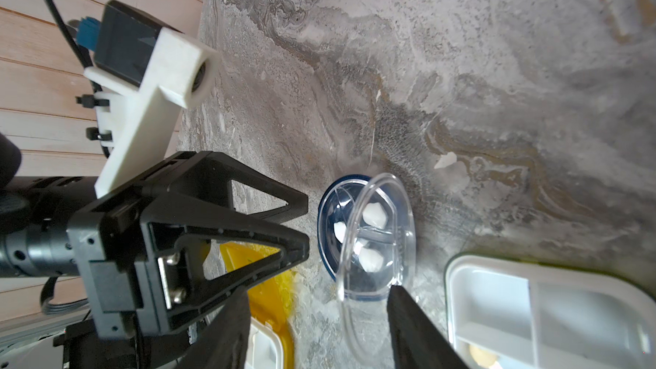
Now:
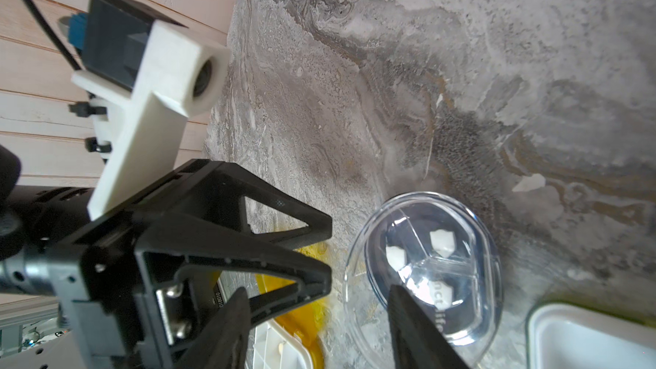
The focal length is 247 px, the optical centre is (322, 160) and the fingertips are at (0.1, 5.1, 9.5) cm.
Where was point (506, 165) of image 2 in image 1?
[429, 147]
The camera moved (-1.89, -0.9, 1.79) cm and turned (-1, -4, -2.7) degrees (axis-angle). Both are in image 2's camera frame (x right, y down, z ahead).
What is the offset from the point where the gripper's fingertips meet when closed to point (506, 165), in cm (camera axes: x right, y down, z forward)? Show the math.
In image 1: (429, 147)
Lens distortion: small
Without the rotation = (429, 147) rotated by (1, 4, 2.7) degrees = (451, 148)
Parallax in x = 451 - 506 = -55 px
Pixels from centre = 451 - 322 = 129 px
Depth = (focal length · move right - pixels from centre · move ahead) / parallax = (247 · (-1.89) - 129 · 1.79) / (-55) = (-466.83 - 230.91) / (-55) = -697.74 / (-55) = 12.7 cm
Right of the camera = (x - centre x) · depth / focal length = (506 - 322) · 12.7 / 247 = 9.5 cm
Down from the camera = (y - centre y) · depth / focal length = (165 - 160) · 12.7 / 247 = 0.3 cm
From the fingertips = (right, down, depth) - fingertips = (9.5, 0.3, 12.7) - (0.1, 5.1, 9.5) = (9.4, -4.8, 3.2) cm
Between the fingers? no
